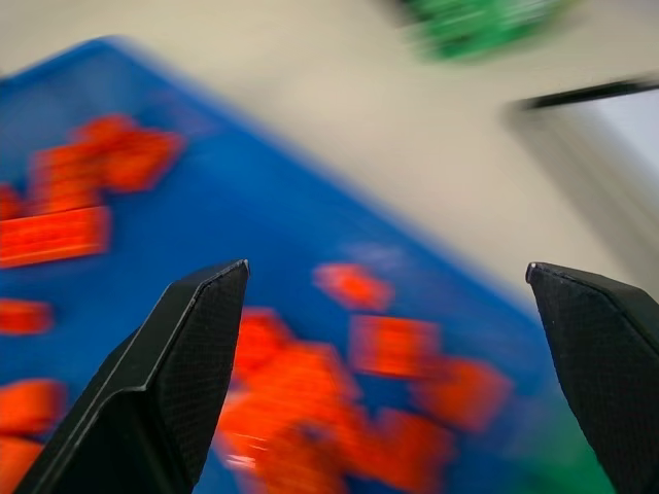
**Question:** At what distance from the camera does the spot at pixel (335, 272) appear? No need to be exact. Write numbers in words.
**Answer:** Twenty-three centimetres

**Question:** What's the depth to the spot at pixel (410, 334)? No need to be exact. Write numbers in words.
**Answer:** Twenty-one centimetres

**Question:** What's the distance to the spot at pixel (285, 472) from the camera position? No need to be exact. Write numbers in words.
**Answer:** Seventeen centimetres

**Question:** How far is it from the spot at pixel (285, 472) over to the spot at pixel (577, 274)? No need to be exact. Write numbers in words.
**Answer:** Fourteen centimetres

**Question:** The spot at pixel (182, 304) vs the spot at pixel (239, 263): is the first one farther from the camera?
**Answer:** No

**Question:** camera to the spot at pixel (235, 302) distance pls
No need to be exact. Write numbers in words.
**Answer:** Nine centimetres

